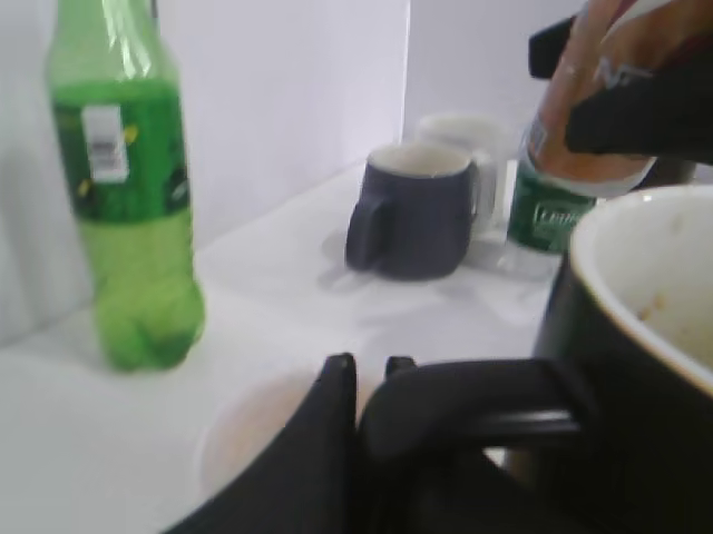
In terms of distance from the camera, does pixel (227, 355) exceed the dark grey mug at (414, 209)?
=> no
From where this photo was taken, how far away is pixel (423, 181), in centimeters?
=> roughly 38.1 cm
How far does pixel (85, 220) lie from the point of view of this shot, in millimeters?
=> roughly 272 mm
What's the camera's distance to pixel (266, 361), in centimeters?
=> roughly 32.7 cm
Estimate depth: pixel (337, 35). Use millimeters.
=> roughly 568 mm
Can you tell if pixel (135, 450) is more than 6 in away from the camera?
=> yes
